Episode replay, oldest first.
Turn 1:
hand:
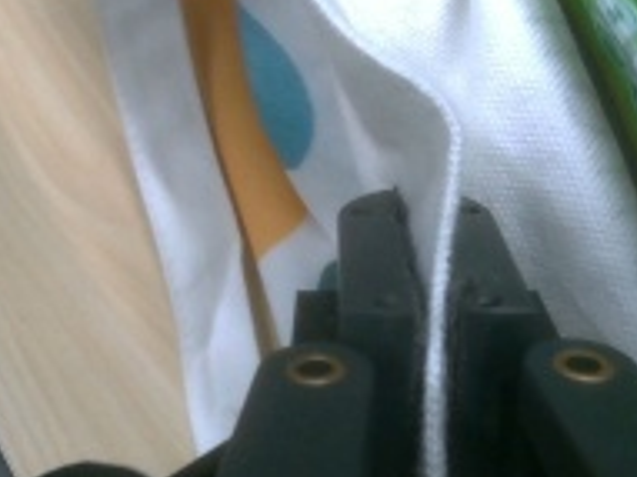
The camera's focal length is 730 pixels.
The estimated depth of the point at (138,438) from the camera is 20.2 centimetres.
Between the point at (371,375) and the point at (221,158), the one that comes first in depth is the point at (371,375).
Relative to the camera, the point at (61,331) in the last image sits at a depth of 21.5 centimetres.
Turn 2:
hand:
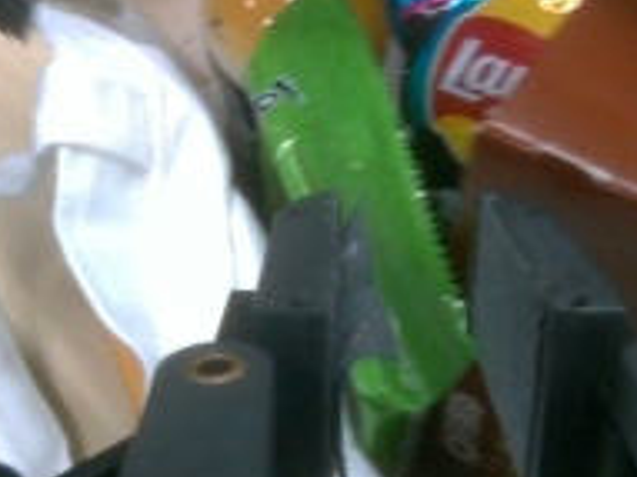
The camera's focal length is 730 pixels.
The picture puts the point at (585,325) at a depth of 7.4 centimetres.
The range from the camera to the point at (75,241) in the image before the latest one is 22.5 centimetres.
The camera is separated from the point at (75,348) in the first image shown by 21.3 centimetres.
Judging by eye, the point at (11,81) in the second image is 37.8 centimetres from the camera.
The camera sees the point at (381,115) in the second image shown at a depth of 16.5 centimetres.
